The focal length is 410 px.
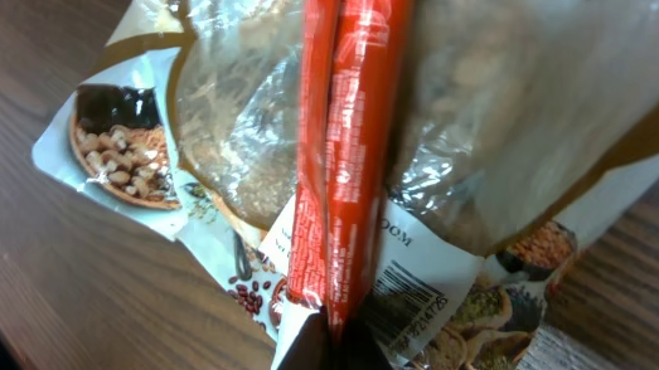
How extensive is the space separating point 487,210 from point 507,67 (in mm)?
27

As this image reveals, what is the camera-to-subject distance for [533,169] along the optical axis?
0.076 metres

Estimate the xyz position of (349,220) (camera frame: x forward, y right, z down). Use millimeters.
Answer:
(78, 4, 7)

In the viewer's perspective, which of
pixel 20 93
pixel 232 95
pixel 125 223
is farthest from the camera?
pixel 20 93

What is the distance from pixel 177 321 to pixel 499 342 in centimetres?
14.5

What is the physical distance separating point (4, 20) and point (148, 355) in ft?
0.651

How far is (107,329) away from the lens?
218 mm

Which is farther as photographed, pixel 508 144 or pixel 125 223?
pixel 125 223

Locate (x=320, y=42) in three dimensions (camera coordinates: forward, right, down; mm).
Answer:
(75, -2, -26)

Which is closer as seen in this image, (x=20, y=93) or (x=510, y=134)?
(x=510, y=134)

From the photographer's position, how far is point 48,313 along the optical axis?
0.256 m

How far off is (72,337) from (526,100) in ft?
0.897

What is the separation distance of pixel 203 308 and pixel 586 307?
138mm

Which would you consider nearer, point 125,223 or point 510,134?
point 510,134

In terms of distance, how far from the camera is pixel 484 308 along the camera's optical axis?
0.083 meters

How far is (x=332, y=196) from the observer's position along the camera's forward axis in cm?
7.8

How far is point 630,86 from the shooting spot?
0.238 feet

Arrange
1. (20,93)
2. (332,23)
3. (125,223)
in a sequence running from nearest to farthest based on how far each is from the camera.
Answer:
1. (332,23)
2. (125,223)
3. (20,93)

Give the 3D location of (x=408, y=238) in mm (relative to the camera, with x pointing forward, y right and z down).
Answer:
(80, 16, 10)

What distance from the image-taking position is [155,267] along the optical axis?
185mm

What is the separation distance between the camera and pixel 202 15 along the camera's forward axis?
103 mm

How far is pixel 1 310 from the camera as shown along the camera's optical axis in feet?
0.980

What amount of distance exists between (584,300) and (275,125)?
0.270 feet
